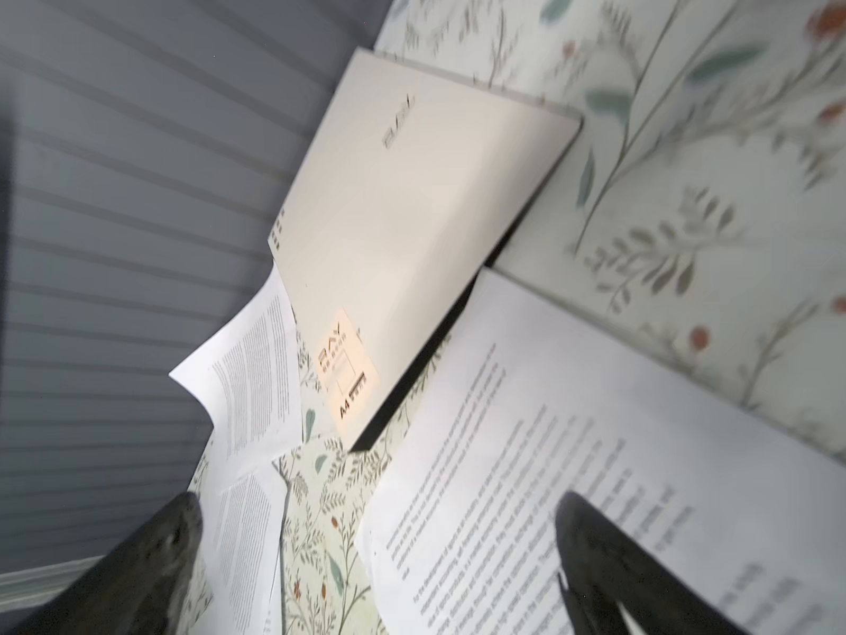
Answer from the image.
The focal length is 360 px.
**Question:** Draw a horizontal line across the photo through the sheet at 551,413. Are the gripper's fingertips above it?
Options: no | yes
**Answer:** no

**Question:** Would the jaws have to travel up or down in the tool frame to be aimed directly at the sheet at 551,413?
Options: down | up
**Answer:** down

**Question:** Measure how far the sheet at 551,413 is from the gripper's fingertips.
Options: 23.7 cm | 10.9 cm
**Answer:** 10.9 cm

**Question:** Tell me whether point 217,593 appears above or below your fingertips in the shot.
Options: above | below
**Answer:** below

